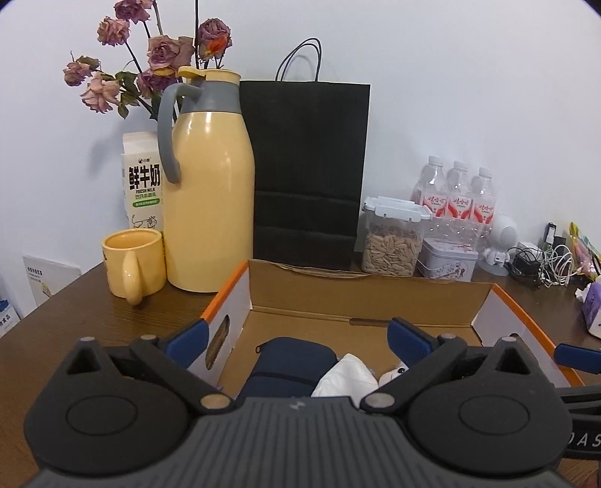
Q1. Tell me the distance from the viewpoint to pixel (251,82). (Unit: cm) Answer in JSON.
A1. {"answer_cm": 42.2}

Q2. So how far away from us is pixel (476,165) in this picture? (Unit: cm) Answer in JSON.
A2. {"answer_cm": 51.5}

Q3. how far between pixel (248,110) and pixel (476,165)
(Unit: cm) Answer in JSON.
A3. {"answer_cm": 49.2}

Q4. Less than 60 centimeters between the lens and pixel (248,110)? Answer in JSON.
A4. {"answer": true}

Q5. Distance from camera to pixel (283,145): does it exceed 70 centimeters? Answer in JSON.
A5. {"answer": false}

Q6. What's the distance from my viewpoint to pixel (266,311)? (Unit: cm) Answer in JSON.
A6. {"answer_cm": 34.5}

